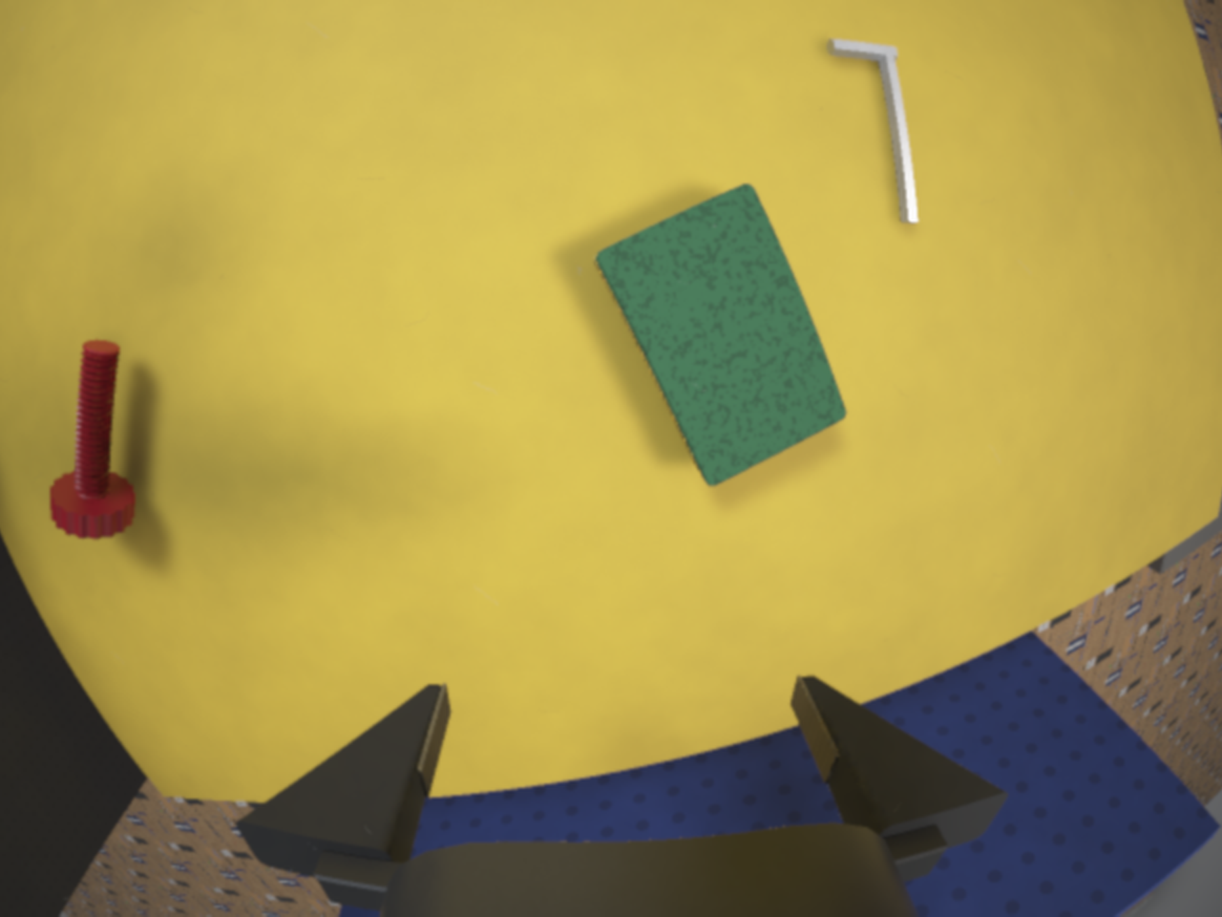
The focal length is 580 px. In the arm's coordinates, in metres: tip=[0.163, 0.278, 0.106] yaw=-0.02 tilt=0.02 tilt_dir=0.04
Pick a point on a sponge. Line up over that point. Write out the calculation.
Sponge: pixel (724, 333)
Spot straight below the gripper: (596, 484)
Offset right in the picture ≈ 0.045 m
Offset up in the picture ≈ 0.066 m
Picture right, in the arm's axes = (cos(yaw), sin(yaw)) = (cos(-0.02), sin(-0.02)) = (1.000, -0.020)
Picture up, in the arm's axes = (-sin(yaw), cos(yaw)) = (0.020, 1.000)
Move = offset right * picture right + offset up * picture up = 0.045 * (1.000, -0.020) + 0.066 * (0.020, 1.000) = (0.046, 0.065) m
New position = tip + move = (0.163, 0.278) + (0.046, 0.065) = (0.209, 0.343) m
Length of the move = sqrt(0.046^2 + 0.065^2) = 0.080 m
Already lined up (within 0.02 m)? 0.080 >= 0.02, so no
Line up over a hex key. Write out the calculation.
Hex key: pixel (894, 115)
Spot straight below the gripper: (596, 484)
Offset right in the picture ≈ 0.127 m
Offset up in the picture ≈ 0.164 m
Picture right, in the arm's axes = (cos(yaw), sin(yaw)) = (cos(-0.02), sin(-0.02)) = (1.000, -0.020)
Picture up, in the arm's axes = (-sin(yaw), cos(yaw)) = (0.020, 1.000)
Move = offset right * picture right + offset up * picture up = 0.127 * (1.000, -0.020) + 0.164 * (0.020, 1.000) = (0.130, 0.161) m
New position = tip + move = (0.163, 0.278) + (0.130, 0.161) = (0.293, 0.439) m
Length of the move = sqrt(0.130^2 + 0.161^2) = 0.207 m
Already lined up (within 0.02 m)? 0.207 >= 0.02, so no
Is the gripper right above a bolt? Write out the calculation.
Bolt: pixel (90, 488)
Spot straight below the gripper: (596, 484)
Offset right in the picture ≈ -0.239 m
Offset up in the picture ≈ 0.009 m
Picture right, in the arm's axes = (cos(yaw), sin(yaw)) = (cos(-0.02), sin(-0.02)) = (1.000, -0.020)
Picture up, in the arm's axes = (-sin(yaw), cos(yaw)) = (0.020, 1.000)
Move = offset right * picture right + offset up * picture up = -0.239 * (1.000, -0.020) + 0.009 * (0.020, 1.000) = (-0.239, 0.014) m
New position = tip + move = (0.163, 0.278) + (-0.239, 0.014) = (-0.076, 0.292) m
Length of the move = sqrt((-0.239)^2 + 0.014^2) = 0.239 m
Lined up (within 0.02 m)? 0.239 >= 0.02, so no
